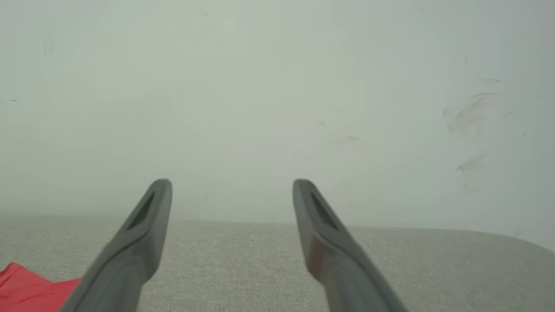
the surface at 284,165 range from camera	59.3 cm
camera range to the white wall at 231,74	53.9 cm
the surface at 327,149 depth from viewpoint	58.3 cm
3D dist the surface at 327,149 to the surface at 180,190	30.1 cm
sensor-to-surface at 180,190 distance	60.6 cm
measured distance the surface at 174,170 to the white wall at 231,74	22.3 cm
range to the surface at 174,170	59.6 cm
